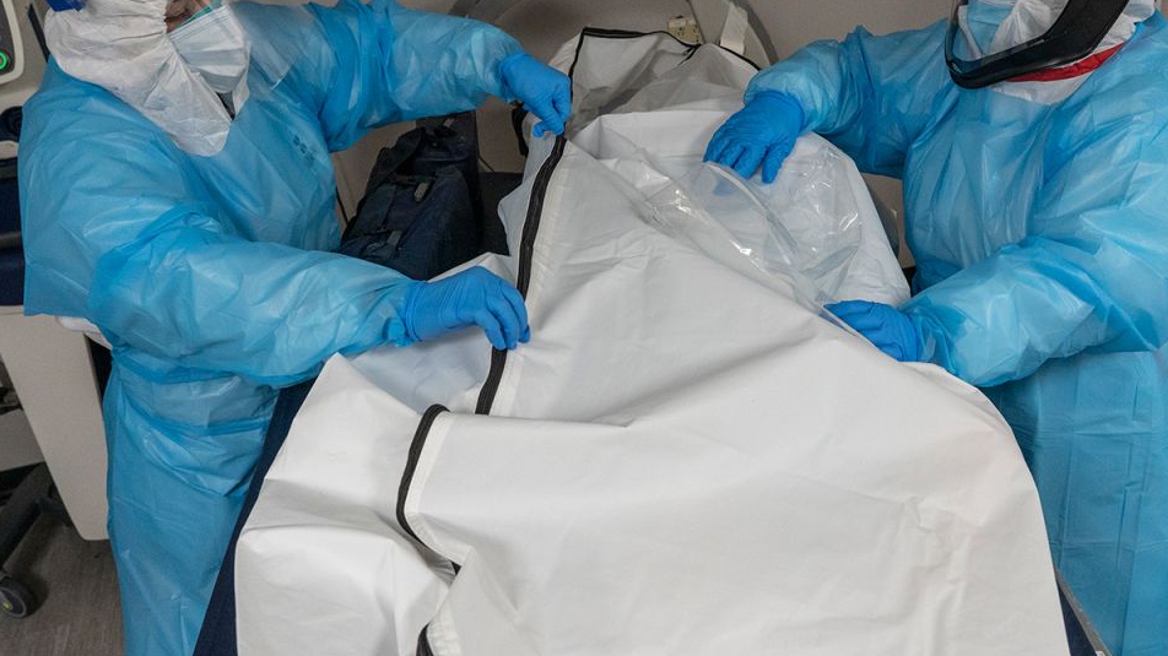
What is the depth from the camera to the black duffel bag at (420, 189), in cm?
163.2
